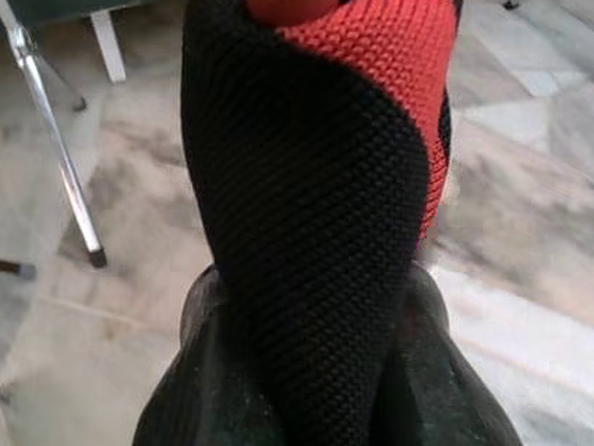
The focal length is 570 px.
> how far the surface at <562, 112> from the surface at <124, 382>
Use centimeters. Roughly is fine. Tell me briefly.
roughly 97 cm
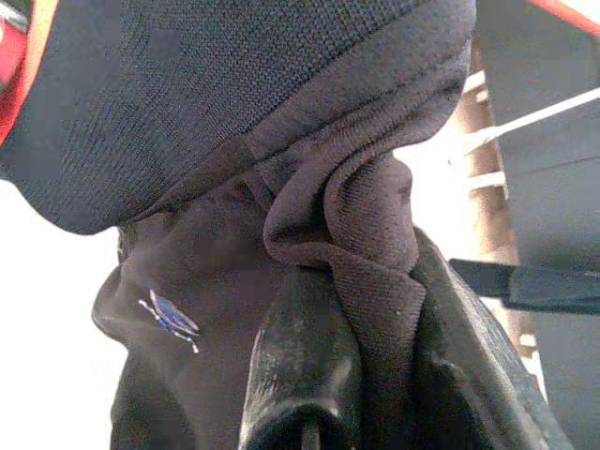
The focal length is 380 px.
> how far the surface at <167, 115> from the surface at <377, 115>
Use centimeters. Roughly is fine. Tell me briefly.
roughly 6 cm
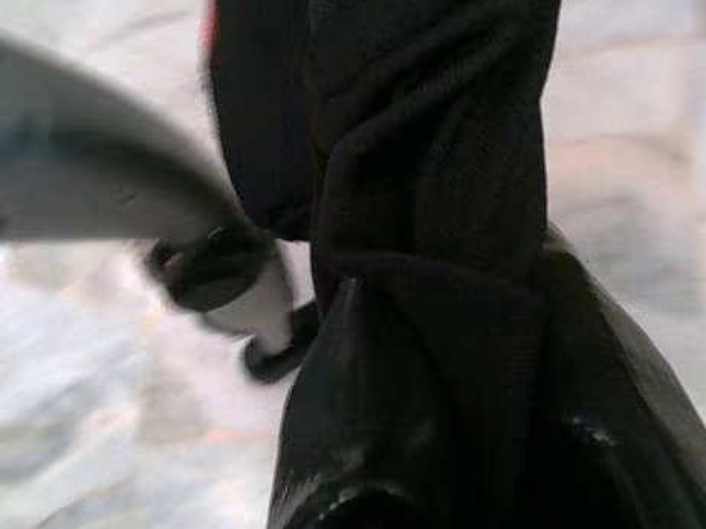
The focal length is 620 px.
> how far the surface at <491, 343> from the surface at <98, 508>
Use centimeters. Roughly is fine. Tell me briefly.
roughly 95 cm
